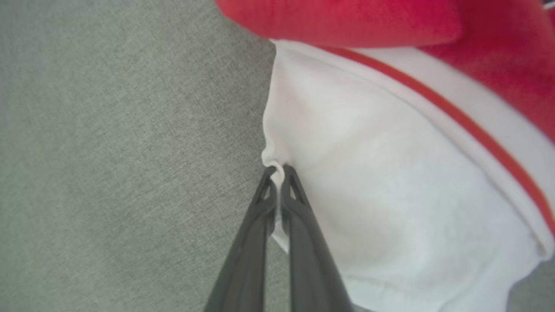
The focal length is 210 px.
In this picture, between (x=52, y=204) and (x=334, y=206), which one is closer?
(x=334, y=206)

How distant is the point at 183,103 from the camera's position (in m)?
0.10

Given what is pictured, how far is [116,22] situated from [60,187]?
98 millimetres

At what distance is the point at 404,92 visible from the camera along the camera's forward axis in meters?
0.08

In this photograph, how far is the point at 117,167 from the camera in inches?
4.27

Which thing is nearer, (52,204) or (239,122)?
(239,122)

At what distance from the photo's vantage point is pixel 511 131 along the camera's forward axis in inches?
3.01

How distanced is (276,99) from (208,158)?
4.2 cm

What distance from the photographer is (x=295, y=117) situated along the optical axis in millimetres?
92

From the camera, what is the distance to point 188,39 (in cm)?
9.8

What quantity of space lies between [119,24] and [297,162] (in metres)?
0.12

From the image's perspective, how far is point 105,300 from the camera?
0.12 m

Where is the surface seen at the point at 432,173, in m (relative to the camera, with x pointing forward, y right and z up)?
(0.083, 0.063, -0.009)

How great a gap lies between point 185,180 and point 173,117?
3.1cm

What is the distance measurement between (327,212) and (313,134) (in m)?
0.04

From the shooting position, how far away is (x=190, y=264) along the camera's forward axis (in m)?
0.10

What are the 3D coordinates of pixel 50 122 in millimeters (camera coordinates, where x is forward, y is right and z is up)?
(117, -131, 16)

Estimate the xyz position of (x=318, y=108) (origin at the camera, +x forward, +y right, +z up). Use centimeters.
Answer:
(9.0, 1.8, 1.8)

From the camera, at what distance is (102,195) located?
4.38 inches

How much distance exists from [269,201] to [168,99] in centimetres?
6.9

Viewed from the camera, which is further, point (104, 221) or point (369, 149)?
point (104, 221)
